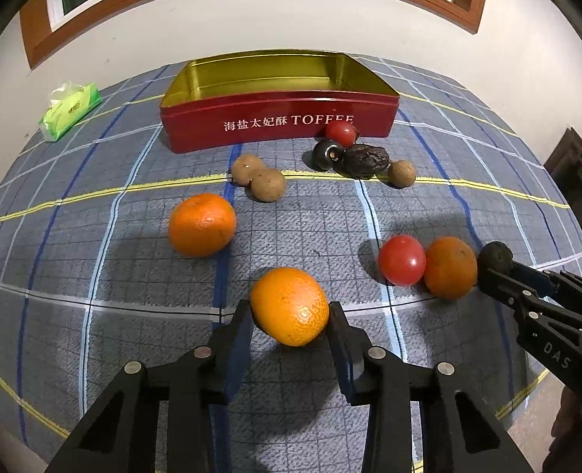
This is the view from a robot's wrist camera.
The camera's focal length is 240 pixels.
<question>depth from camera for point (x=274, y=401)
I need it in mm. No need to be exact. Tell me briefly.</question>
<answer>Depth: 102 mm.</answer>
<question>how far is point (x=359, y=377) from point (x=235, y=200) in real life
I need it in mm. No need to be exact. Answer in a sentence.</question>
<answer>They're about 144 mm apart.</answer>
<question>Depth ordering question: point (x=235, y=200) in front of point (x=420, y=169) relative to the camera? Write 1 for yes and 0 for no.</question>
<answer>1</answer>
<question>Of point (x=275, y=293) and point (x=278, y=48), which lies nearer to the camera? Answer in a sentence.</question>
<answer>Point (x=275, y=293) sits closer.</answer>
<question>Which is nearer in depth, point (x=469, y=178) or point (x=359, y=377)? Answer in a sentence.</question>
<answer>Point (x=359, y=377) is nearer.</answer>
